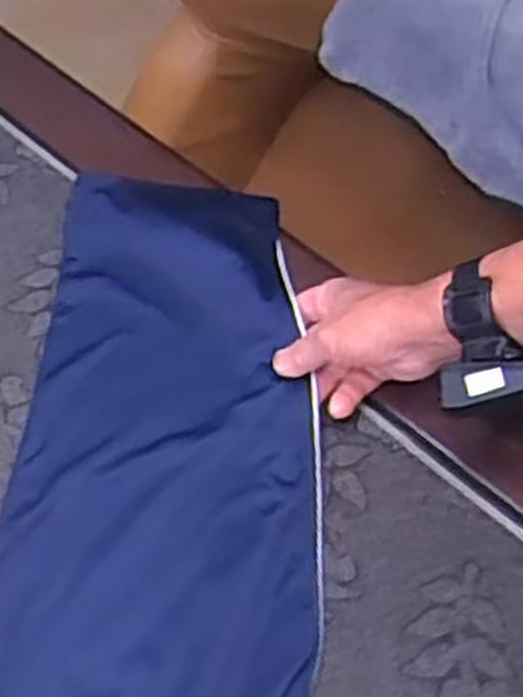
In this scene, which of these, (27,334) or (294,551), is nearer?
(294,551)

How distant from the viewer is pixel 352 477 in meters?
0.717

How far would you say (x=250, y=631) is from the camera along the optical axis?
0.643 m

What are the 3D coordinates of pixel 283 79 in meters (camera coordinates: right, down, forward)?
(0.025, -0.302, 1.084)

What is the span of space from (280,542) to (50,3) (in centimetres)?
175.9

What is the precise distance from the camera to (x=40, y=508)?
709 millimetres

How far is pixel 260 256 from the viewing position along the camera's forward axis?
0.796 meters

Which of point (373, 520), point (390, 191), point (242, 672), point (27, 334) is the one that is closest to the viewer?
point (242, 672)

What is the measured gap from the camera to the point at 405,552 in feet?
2.251

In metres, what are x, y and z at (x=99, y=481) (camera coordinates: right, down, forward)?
(-0.116, 0.095, 0.719)

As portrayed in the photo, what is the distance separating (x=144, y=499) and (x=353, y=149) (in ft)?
1.774

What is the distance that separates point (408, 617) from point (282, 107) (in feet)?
2.164

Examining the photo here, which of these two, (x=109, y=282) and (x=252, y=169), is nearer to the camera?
(x=109, y=282)

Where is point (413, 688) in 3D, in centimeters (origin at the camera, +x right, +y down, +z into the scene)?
(9.7, 21.6, 64.1)

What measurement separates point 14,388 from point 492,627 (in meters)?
0.396

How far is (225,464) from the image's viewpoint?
28.38 inches

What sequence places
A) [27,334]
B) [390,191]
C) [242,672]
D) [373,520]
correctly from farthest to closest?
[390,191]
[27,334]
[373,520]
[242,672]

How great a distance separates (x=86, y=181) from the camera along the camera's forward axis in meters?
0.837

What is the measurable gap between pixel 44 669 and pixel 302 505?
0.650 feet

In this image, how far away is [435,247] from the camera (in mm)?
1091

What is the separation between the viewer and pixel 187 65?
1.003 metres

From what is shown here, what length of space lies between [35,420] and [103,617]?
0.523 feet

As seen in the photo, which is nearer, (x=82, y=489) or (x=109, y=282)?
(x=82, y=489)
